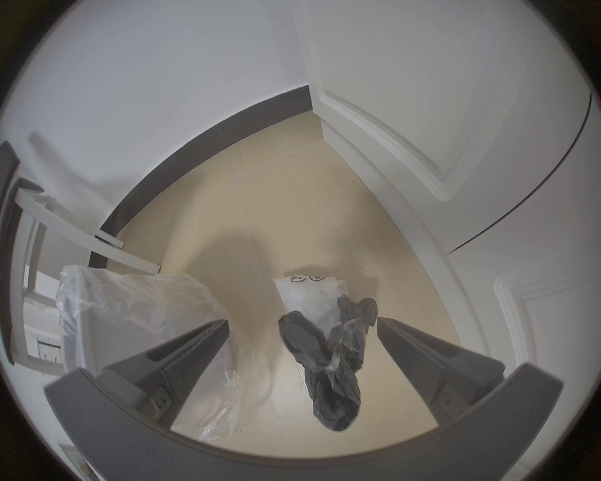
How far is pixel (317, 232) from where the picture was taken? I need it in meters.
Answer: About 0.302 m from the camera.
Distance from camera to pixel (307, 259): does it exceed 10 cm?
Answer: yes
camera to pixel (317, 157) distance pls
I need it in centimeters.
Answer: 38.3 cm or so.
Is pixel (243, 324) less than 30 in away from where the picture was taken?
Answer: yes
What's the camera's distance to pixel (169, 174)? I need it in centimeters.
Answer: Somewhere near 47.1 cm.
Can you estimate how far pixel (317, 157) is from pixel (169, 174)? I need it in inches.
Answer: Straight line: 21.1 in.
